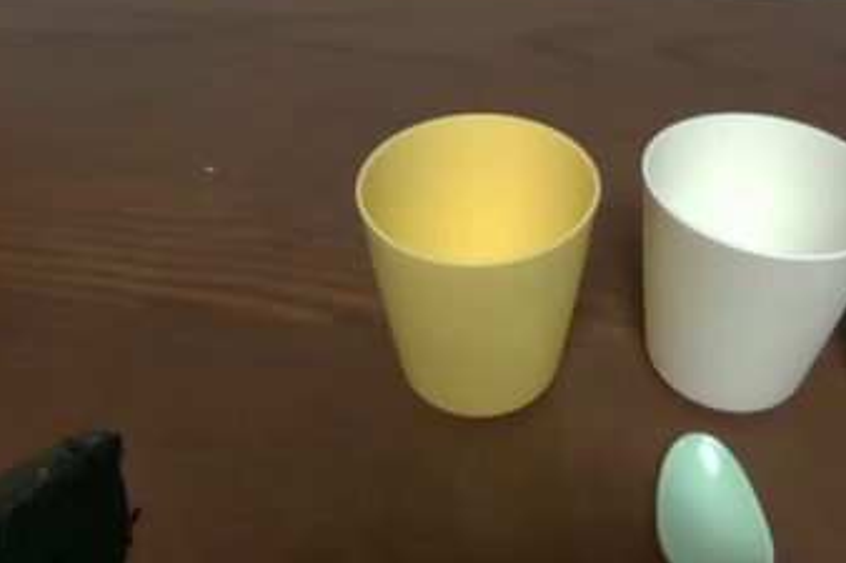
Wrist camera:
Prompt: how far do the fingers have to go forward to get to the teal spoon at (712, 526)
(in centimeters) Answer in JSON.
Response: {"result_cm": 9.9}

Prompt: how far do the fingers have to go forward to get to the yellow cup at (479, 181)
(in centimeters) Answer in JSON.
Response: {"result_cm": 19.2}

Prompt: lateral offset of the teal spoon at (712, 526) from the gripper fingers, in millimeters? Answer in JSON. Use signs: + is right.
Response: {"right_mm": 64}

